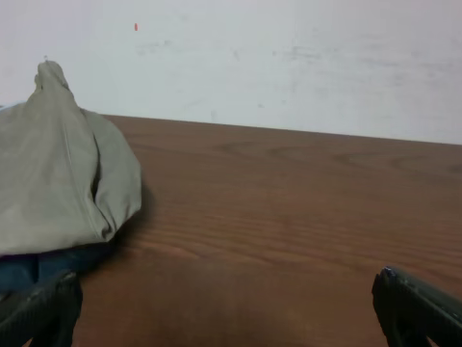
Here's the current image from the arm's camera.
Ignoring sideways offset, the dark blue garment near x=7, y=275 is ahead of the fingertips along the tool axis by 4.6 in.
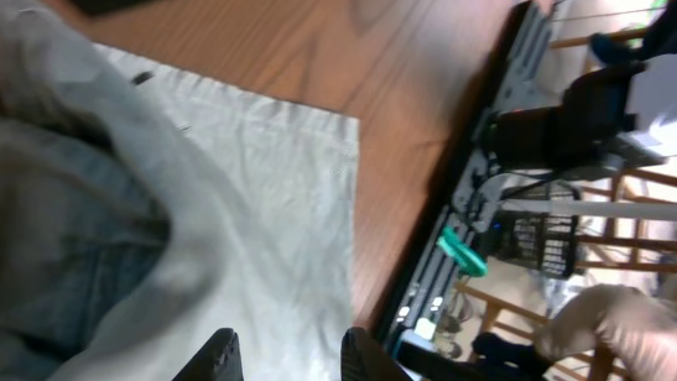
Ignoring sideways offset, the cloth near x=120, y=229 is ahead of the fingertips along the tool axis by 5.4 in.
